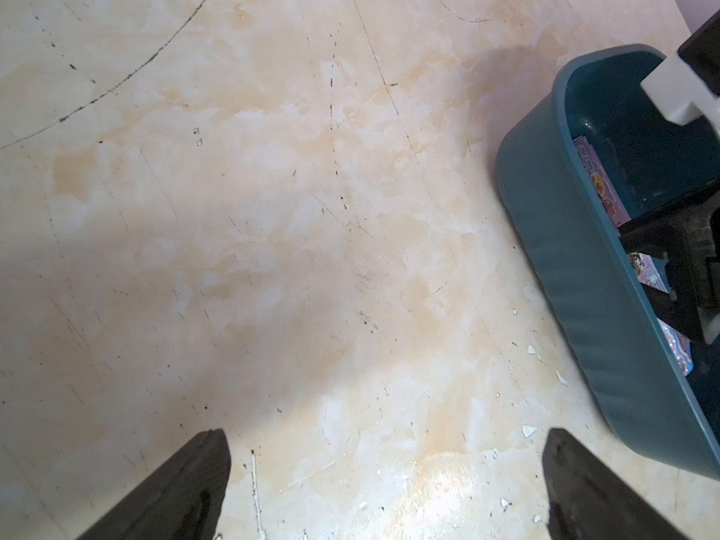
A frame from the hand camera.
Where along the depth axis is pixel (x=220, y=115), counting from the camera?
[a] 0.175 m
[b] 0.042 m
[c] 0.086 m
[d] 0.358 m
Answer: a
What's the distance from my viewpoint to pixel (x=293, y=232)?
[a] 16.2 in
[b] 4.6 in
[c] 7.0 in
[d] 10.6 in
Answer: c
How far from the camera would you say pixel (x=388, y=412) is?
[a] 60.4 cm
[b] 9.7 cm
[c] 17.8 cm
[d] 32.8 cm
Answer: c
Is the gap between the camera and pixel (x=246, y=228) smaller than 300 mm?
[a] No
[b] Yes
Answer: b
